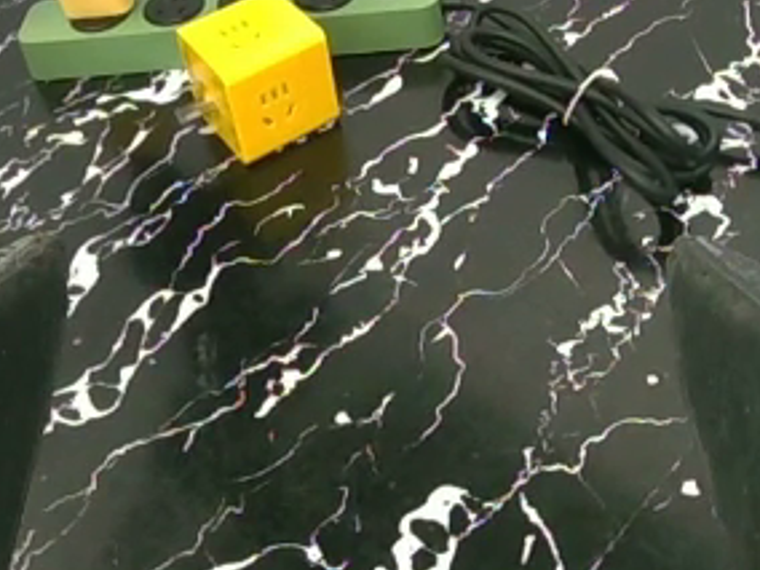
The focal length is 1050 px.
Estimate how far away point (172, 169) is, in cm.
55.3
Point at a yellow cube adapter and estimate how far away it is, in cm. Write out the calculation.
Position in the image: (260, 62)
Endpoints: (230, 6), (296, 137)
Span in the image = √((296 - 230)² + (137 - 6)²) = 147 px
Real span ≈ 7.7 cm
Distance = focal length · real span / span in the image = 1050 · 7.7 / 147 = 55.0 cm
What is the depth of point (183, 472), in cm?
41.6
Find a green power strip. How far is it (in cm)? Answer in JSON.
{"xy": [384, 9], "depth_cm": 59.2}
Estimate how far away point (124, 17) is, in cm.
61.2
